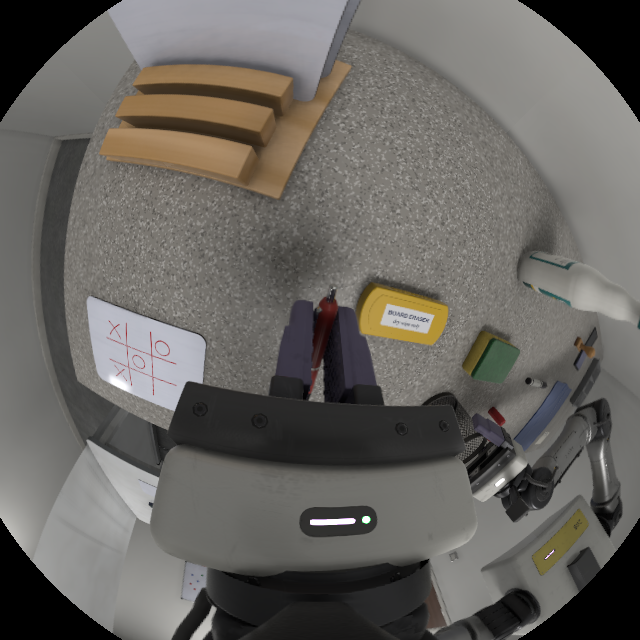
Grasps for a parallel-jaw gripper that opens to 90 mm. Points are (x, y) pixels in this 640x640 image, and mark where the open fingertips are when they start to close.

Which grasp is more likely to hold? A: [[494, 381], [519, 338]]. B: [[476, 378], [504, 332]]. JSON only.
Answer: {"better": "B", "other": "slips"}

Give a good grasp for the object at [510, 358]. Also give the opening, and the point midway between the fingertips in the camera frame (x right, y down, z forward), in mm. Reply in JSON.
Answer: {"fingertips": [[463, 375], [491, 326]], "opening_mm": 83, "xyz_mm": [229, 47, 271]}

